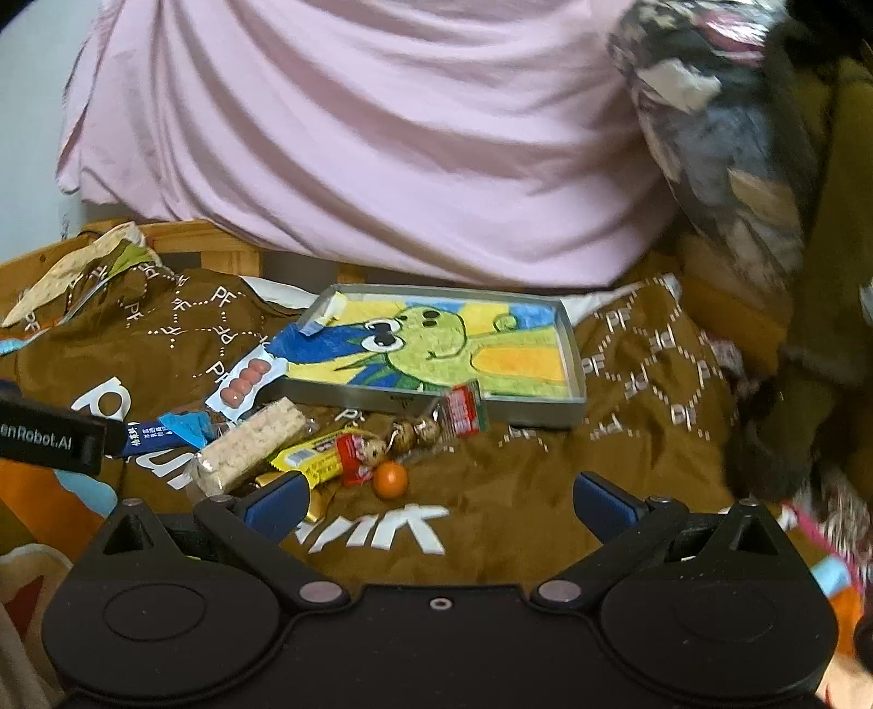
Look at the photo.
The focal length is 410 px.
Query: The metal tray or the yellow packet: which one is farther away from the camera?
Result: The metal tray is farther.
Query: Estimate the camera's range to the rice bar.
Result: 306 millimetres, roughly.
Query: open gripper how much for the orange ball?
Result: Somewhere near 32 millimetres.
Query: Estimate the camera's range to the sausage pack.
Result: It's roughly 388 millimetres from the lens.
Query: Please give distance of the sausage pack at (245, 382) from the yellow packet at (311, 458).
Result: About 127 millimetres, straight-line.
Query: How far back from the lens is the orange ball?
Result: I'd estimate 333 millimetres.
